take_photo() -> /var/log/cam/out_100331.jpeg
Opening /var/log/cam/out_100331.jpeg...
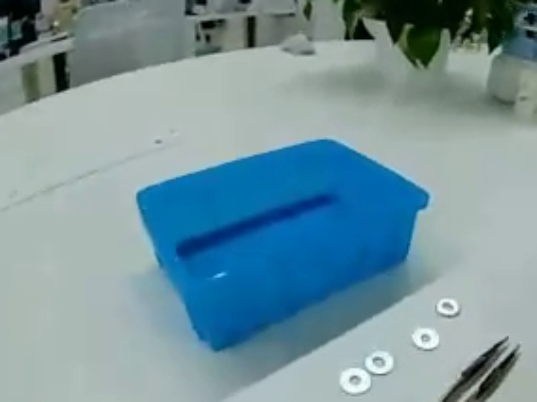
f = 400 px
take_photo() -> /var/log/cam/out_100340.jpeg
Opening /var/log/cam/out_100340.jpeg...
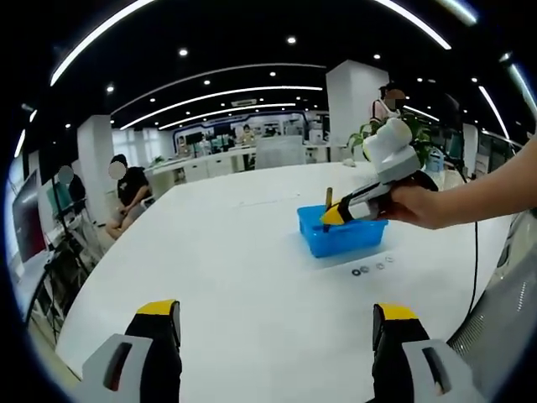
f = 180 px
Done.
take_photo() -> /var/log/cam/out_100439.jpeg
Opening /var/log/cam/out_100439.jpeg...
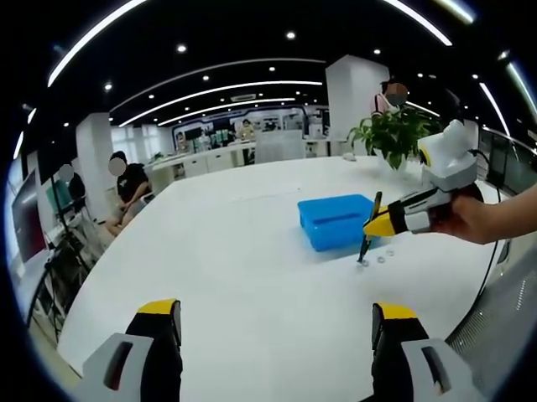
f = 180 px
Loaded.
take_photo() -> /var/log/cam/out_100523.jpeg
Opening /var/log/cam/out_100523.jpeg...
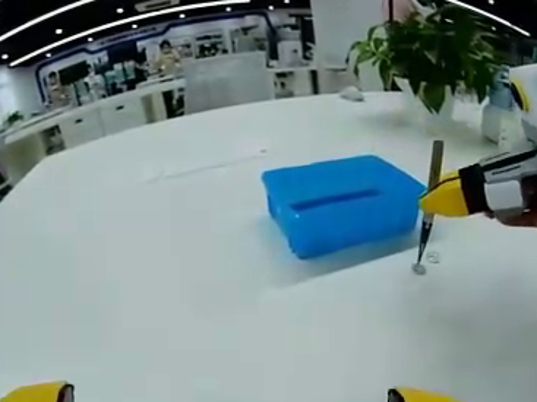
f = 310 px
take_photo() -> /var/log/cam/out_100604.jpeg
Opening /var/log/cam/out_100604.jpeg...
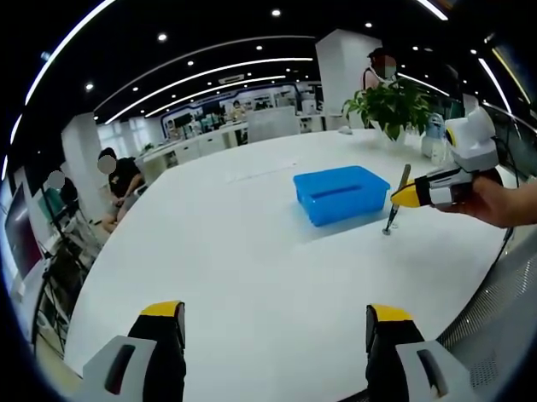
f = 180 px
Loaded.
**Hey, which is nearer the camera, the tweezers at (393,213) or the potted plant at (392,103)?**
The tweezers

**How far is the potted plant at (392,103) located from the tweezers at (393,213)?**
Approximately 509 millimeters

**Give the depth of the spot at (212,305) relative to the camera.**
Approximately 208 millimeters

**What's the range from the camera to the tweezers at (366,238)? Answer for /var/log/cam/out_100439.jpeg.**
Approximately 239 millimeters

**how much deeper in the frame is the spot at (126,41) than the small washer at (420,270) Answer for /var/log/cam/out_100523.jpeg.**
Approximately 3876 millimeters

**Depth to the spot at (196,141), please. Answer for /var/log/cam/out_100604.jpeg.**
Approximately 2406 millimeters

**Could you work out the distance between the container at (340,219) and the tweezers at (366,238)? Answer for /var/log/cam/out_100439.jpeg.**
Approximately 172 millimeters

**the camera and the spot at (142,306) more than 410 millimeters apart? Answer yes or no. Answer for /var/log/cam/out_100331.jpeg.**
No

